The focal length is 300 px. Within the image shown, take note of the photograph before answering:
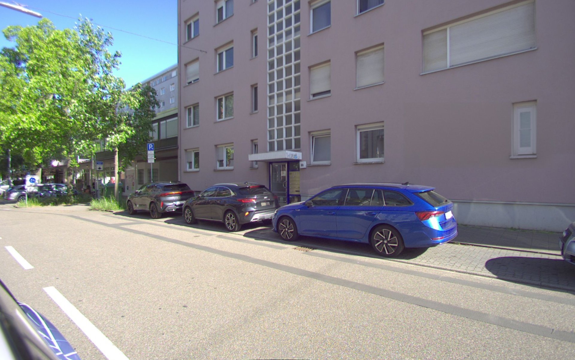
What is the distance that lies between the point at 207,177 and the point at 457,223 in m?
14.2

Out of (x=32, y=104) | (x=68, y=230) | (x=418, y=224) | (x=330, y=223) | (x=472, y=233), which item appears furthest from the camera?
(x=32, y=104)

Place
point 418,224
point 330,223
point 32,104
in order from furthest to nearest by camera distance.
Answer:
1. point 32,104
2. point 330,223
3. point 418,224

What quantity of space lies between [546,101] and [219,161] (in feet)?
47.8

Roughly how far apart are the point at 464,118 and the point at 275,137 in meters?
8.28

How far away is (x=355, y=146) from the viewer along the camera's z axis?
11391 millimetres

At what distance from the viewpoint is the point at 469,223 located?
8911mm

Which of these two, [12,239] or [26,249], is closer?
[26,249]

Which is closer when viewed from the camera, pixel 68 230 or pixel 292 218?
pixel 292 218

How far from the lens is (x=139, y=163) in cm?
2922

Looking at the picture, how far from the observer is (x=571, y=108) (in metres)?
7.42

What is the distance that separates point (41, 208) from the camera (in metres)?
20.2

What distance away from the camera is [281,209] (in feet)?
26.8

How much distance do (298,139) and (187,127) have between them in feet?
31.6

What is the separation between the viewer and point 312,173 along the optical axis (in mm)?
12705

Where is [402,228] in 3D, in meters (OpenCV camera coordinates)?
(2.33, 0.94, 5.85)

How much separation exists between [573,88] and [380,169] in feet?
17.4

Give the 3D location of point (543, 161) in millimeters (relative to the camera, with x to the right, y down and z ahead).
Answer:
(6764, -442, 7758)

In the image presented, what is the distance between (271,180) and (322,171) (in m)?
3.14

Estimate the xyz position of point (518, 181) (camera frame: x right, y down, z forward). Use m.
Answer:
(6.38, 0.07, 8.10)

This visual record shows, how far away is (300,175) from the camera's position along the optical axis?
13.1 meters

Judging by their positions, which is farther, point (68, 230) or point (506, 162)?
point (68, 230)

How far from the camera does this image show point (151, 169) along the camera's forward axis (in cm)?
2836
